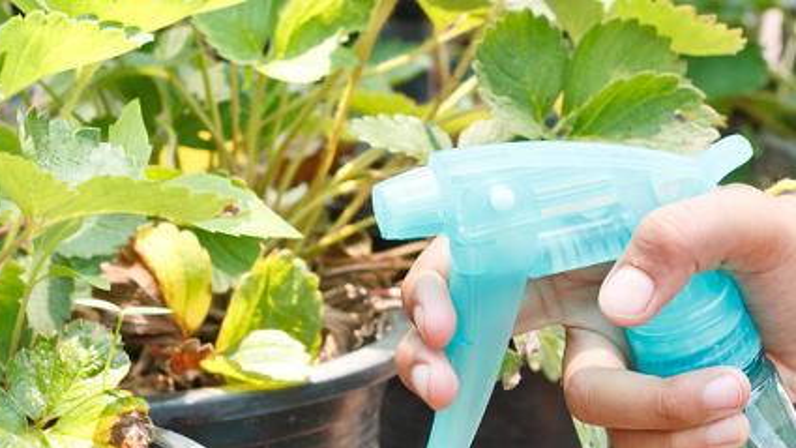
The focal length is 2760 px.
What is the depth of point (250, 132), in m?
1.220
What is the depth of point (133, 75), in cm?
127.5
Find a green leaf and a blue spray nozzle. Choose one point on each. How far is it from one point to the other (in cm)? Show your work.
Green leaf: pixel (96, 194), depth ≈ 86.3 cm
Blue spray nozzle: pixel (555, 237), depth ≈ 81.8 cm
Gap in the image plane ≈ 13.9 cm
Depth gap = 86.3 - 81.8 = 4.5 cm
Total distance = √(gap in the image plane² + depth gap²) = √(13.9² + 4.5²) = 14.6 cm
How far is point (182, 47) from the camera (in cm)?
124.6
